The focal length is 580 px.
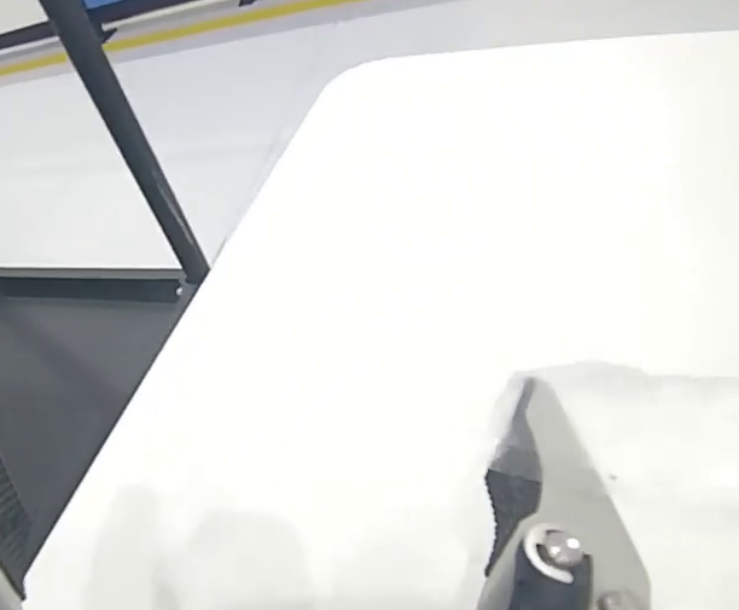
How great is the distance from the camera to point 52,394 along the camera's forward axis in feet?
1.591

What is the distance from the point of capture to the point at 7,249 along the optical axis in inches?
53.89

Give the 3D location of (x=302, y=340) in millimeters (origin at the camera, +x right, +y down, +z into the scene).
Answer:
(-25, 13, 220)

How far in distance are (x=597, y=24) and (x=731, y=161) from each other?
1582 mm

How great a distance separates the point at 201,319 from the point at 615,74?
21.8cm

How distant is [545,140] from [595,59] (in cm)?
5.9

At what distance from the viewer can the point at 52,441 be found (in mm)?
447

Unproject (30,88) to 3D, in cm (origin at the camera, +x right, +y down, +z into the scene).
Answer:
(-132.0, -87.8, 210.4)

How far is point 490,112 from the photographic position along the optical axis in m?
0.296

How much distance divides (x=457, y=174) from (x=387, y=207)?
0.034 metres

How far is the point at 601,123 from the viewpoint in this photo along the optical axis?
27.9 centimetres

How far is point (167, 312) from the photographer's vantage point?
1.738 feet

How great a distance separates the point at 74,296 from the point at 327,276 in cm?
44.3

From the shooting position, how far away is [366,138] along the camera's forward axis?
30.2 cm

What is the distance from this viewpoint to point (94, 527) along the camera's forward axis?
16.1 cm

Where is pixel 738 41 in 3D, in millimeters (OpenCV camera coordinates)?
(161, -116, 293)

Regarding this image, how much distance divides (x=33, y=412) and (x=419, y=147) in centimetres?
41.3

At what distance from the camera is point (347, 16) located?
6.410ft
